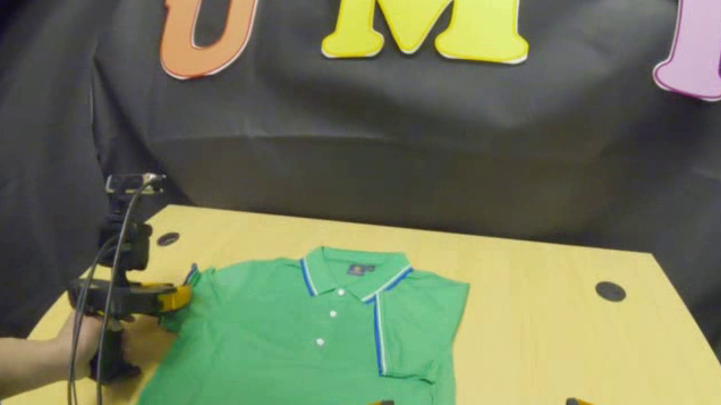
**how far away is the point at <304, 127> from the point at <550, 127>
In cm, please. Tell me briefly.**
The distance is about 42.9 cm.

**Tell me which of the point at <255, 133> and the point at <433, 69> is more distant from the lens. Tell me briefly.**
The point at <255, 133>, it's more distant.

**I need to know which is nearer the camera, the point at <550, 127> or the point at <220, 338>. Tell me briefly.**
That's the point at <220, 338>.

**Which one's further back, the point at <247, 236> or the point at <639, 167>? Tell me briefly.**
The point at <247, 236>, it's more distant.

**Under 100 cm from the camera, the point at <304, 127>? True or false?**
true

